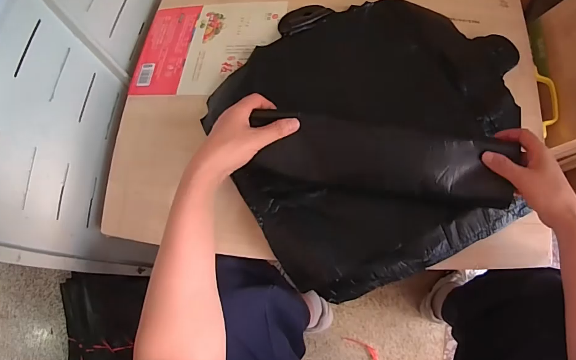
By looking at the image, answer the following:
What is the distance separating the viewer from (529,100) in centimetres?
46.3

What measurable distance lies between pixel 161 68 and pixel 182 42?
0.190ft

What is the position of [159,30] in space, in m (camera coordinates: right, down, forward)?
(-0.248, -0.263, 0.628)

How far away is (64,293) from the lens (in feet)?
3.03

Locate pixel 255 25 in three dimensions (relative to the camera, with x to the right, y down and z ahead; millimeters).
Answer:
(-61, -248, 584)

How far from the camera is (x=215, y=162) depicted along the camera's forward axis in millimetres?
400

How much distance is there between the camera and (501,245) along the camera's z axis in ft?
1.48

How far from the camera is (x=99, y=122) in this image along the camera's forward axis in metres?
0.60

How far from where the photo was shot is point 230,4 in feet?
2.02

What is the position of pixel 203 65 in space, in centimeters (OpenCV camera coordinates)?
(-14.4, -18.1, 58.9)

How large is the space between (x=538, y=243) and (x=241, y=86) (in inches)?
18.75

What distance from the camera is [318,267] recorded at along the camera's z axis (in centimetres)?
45.5

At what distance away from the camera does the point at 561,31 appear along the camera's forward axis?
0.47m

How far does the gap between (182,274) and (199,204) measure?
0.240 feet

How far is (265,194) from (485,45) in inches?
15.02

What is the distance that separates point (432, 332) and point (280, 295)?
473 mm

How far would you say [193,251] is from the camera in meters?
0.37
